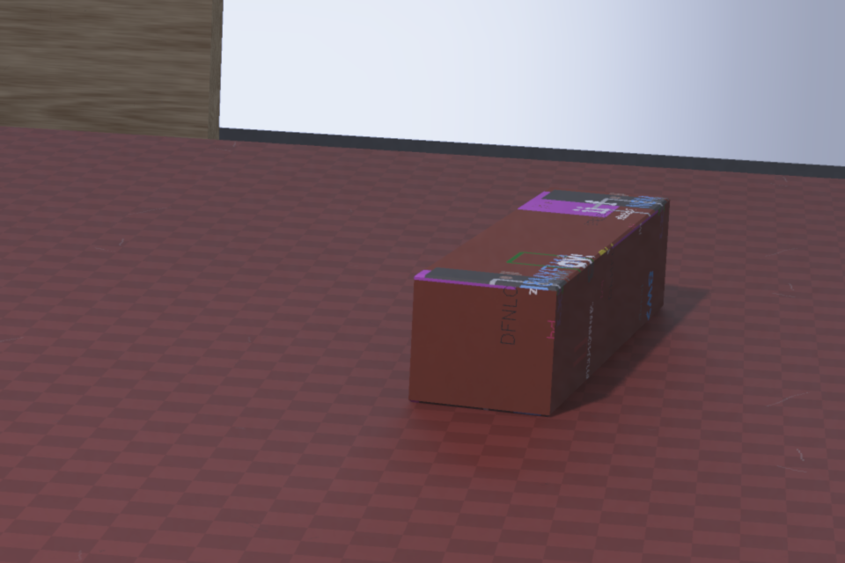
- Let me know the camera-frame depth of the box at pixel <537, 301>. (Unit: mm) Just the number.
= 933
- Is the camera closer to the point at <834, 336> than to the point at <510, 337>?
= no
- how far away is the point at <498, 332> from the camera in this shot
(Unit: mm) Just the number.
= 938
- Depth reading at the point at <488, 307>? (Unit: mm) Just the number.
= 938
